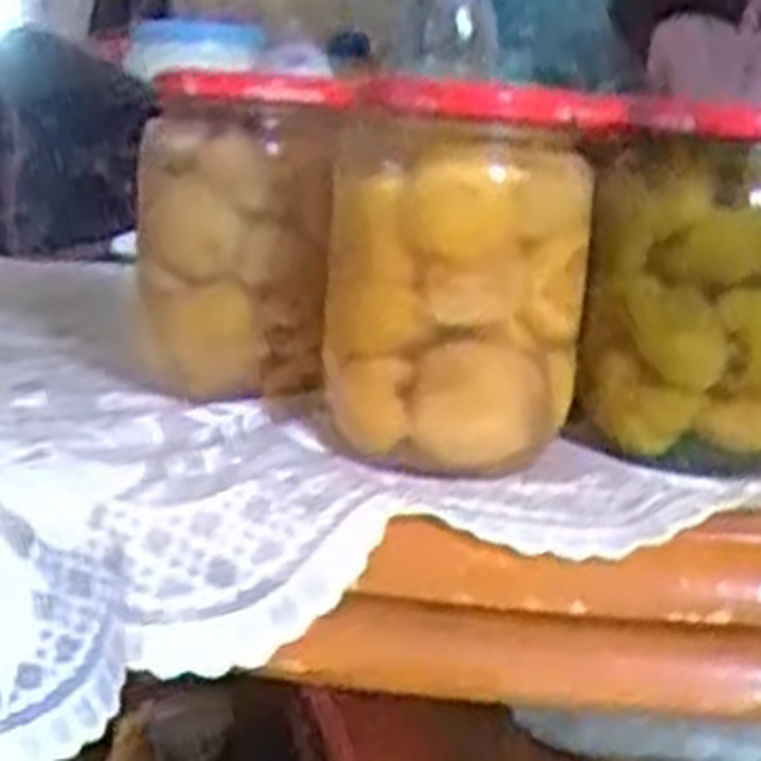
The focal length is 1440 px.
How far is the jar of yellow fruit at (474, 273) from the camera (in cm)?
45.4
